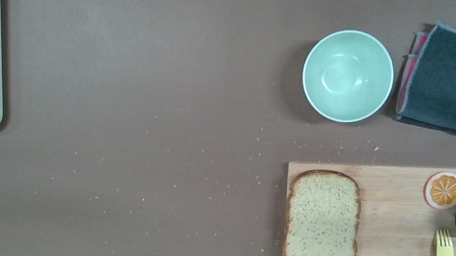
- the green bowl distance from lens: 51 centimeters.
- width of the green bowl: 12 centimeters.
